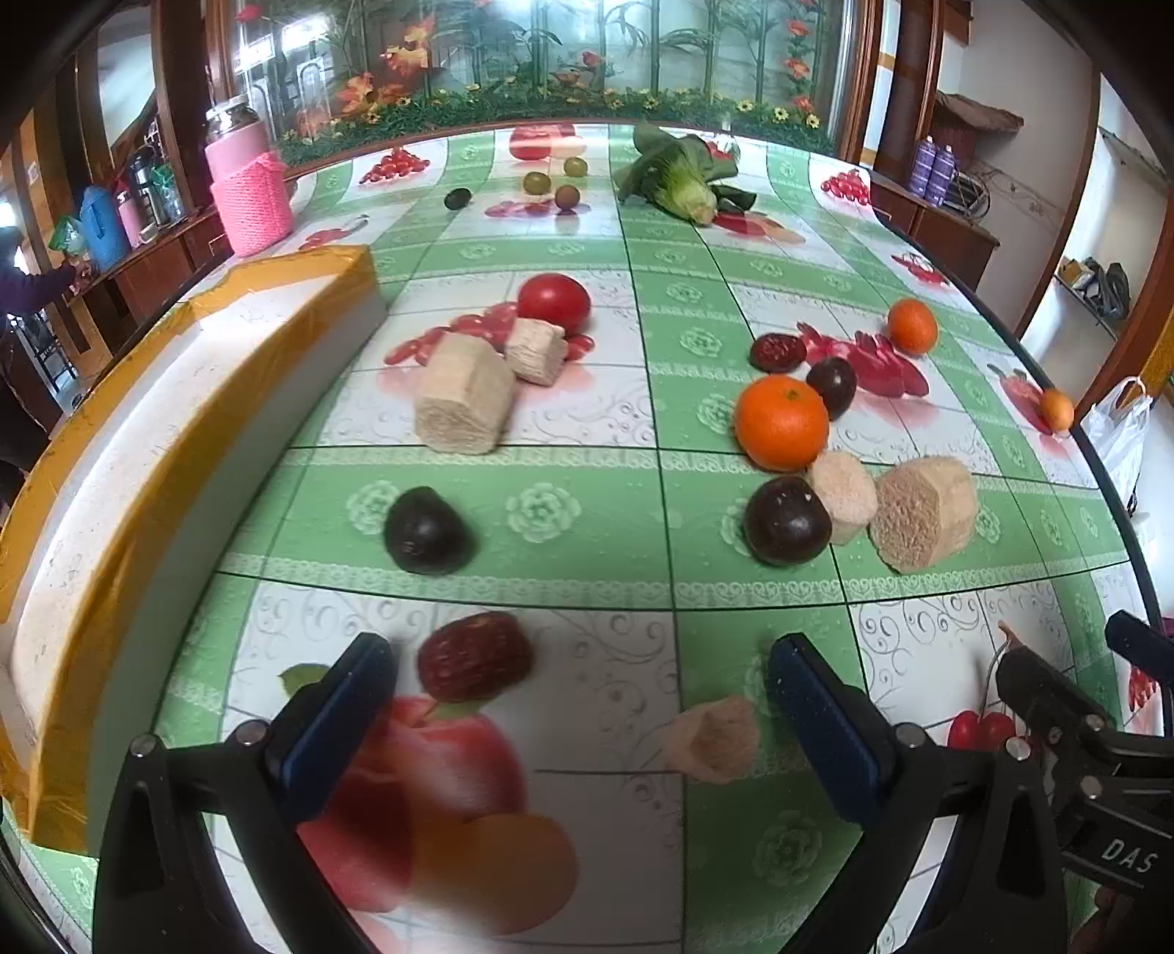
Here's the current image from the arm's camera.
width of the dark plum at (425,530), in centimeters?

Around 2.7cm.

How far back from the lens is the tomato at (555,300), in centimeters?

Around 17.7cm.

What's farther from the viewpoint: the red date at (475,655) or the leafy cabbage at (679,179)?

The leafy cabbage.

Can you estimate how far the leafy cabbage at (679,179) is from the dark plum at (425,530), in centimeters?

Around 33.4cm.

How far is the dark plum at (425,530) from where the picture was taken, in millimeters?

Around 117mm.

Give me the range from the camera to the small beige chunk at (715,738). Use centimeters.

Around 10.0cm.

